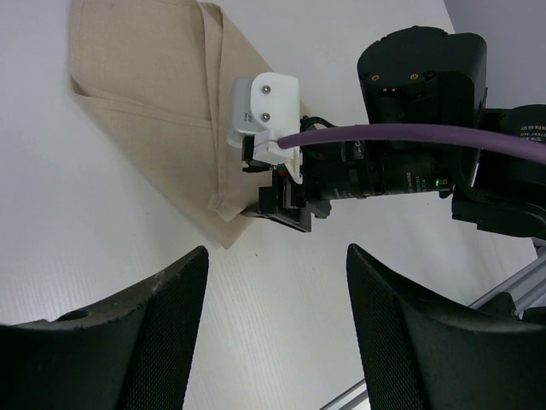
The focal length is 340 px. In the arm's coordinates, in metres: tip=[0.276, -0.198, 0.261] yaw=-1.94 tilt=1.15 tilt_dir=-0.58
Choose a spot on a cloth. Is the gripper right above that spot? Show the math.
Cloth: at (156, 64)
Going straight down, the gripper lands at: (184, 270)
Error right in the picture: about -0.048 m
Error up in the picture: about 0.240 m
Picture right, in the arm's axes = (cos(yaw), sin(yaw)) = (cos(-1.94), sin(-1.94)) = (-0.361, -0.933)
Picture up, in the arm's axes = (-sin(yaw), cos(yaw)) = (0.933, -0.361)
Move = error right * picture right + error up * picture up = -0.048 * (-0.361, -0.933) + 0.240 * (0.933, -0.361) = (0.241, -0.042) m
New position = tip + move = (0.276, -0.198) + (0.241, -0.042) = (0.517, -0.240) m
Distance to move = sqrt(0.241^2 + (-0.042)^2) = 0.245 m
Lined up (within 0.02 m)? 0.245 >= 0.02, so no
